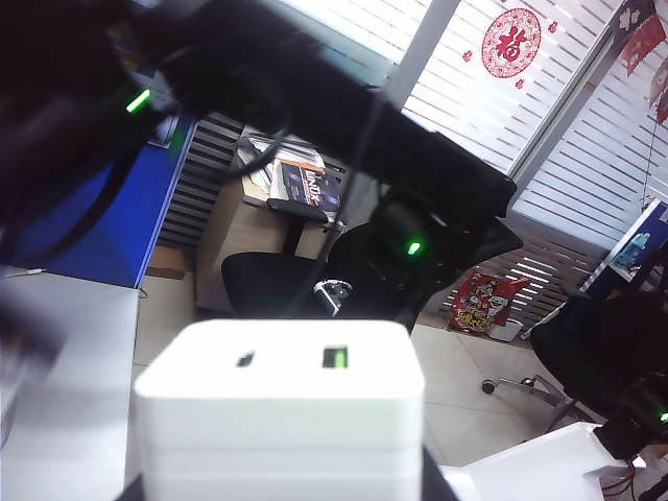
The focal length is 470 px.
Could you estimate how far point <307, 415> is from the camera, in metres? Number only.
0.074
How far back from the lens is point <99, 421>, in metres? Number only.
0.535
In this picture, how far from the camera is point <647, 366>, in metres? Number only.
2.040
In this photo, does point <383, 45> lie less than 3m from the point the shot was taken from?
Yes.
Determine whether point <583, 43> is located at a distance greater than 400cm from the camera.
No.
